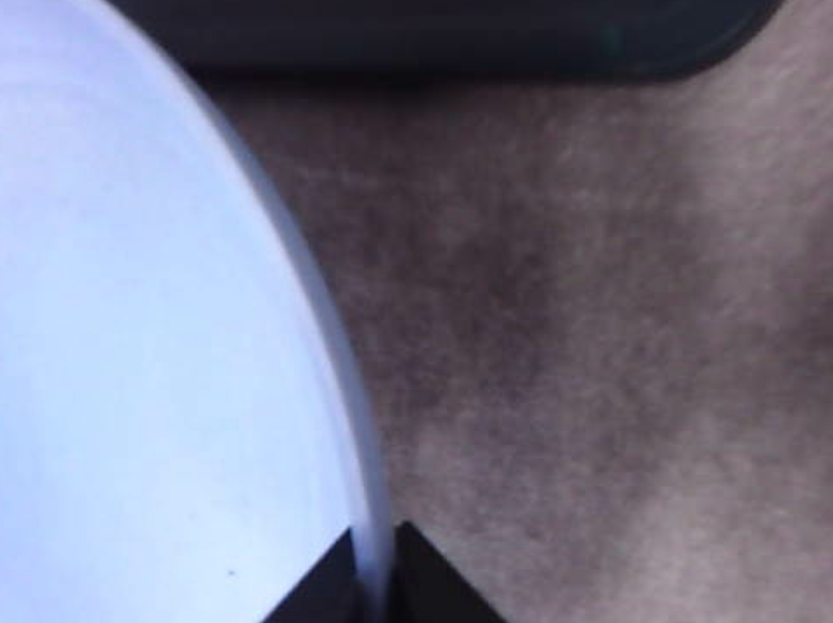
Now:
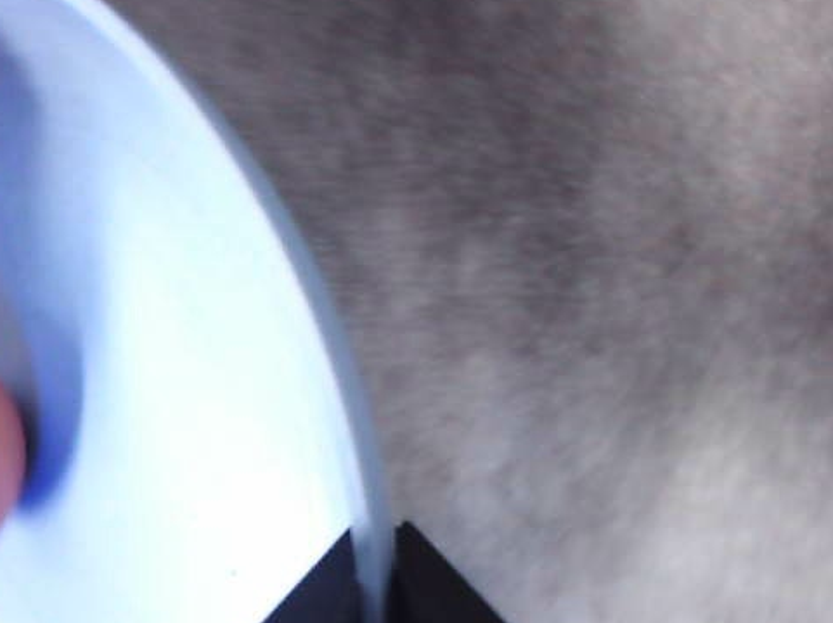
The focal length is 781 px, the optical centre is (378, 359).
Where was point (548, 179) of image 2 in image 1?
[498, 382]
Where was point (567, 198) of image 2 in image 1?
[513, 400]
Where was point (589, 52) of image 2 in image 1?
[534, 283]
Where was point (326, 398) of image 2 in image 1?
moved
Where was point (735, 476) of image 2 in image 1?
out of view
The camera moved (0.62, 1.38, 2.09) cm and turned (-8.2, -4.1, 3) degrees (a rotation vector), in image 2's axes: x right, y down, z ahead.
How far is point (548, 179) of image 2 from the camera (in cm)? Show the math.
Match in image 1: (498, 382)
Lens distortion: small
Without the rotation = (498, 382) rotated by (8.2, 4.1, -3) degrees = (555, 261)
Parallax in y = 261 - 179 = 82 px
Pixels from centre = 261 - 359 = -98 px
Depth = (focal length * move down - pixels from centre * move ahead) / parallax = (781 * 1.38 - (-98) * 2.09) / 82 = (1077.78 - (-204.82)) / 82 = 1282.6 / 82 = 15.6 cm
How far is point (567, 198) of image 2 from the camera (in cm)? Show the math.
Match in image 1: (513, 400)
Lens distortion: small
Without the rotation = (513, 400) rotated by (8.2, 4.1, -3) degrees = (571, 279)
Parallax in y = 279 - 198 = 81 px
Pixels from centre = 279 - 359 = -80 px
Depth = (focal length * move down - pixels from centre * move ahead) / parallax = (781 * 1.38 - (-80) * 2.09) / 81 = (1077.78 - (-167.2)) / 81 = 1244.98 / 81 = 15.4 cm
